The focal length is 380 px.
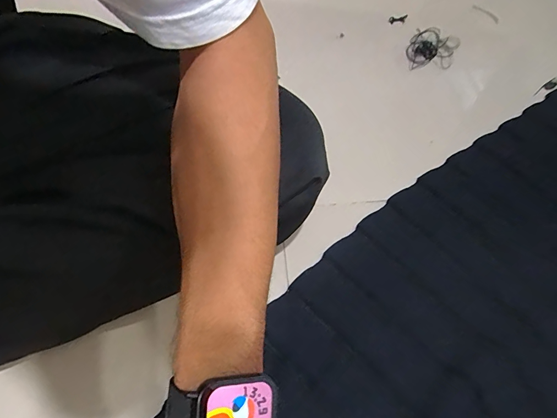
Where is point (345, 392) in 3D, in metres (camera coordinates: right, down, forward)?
(0.056, 0.155, 0.320)

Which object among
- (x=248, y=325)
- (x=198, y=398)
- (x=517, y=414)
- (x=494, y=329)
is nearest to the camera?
(x=198, y=398)

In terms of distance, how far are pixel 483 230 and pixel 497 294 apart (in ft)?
0.23

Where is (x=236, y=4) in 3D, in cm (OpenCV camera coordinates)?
(-2.6, -12.6, 23.3)

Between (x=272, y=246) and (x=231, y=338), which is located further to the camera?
(x=272, y=246)

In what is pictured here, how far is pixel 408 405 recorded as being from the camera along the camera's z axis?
31.7 cm

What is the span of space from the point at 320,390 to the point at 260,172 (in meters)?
0.20

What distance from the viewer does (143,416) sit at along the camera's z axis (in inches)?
11.89

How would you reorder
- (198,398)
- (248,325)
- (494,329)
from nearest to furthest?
(198,398)
(248,325)
(494,329)

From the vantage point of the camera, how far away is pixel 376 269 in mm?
377

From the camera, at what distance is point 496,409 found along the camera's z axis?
31.3 centimetres

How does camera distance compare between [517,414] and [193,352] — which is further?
[517,414]

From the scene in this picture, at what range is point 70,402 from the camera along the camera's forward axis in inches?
12.03

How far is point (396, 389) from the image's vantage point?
322 mm

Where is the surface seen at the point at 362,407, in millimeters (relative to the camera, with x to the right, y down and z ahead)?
(70, 164, 315)

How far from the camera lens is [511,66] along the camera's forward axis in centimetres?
58.1

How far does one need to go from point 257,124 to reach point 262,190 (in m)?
0.04

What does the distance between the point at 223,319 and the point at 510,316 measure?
0.29 meters

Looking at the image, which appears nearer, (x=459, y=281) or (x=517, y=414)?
(x=517, y=414)

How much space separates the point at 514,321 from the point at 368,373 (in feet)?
0.51

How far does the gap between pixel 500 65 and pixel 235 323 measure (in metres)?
0.59

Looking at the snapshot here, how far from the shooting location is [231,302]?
0.22 metres

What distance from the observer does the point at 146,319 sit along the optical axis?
0.34m
